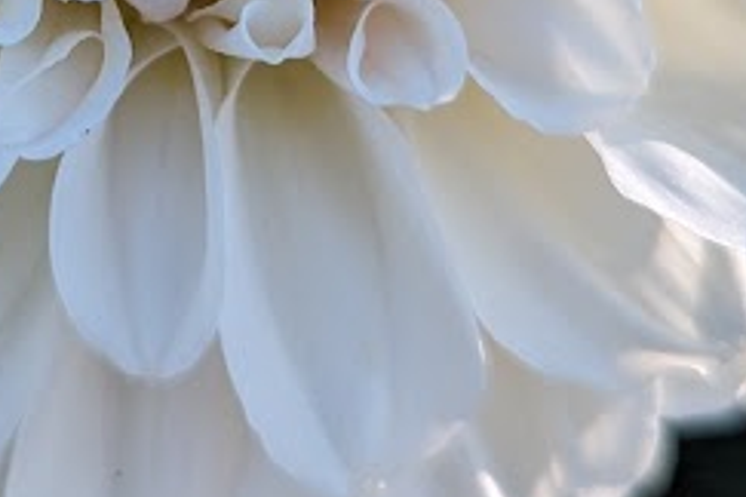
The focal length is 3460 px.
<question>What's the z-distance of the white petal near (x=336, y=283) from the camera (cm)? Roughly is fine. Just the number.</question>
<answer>20</answer>
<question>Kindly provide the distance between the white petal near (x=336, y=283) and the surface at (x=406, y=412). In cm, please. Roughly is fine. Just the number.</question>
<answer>1</answer>
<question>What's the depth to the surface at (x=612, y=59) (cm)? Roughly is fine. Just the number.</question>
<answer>20</answer>
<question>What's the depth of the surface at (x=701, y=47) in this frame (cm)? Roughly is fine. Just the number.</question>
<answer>21</answer>
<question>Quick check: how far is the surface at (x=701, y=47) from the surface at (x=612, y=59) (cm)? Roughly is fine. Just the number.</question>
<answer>1</answer>
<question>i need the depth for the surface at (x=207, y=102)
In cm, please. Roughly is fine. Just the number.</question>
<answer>21</answer>
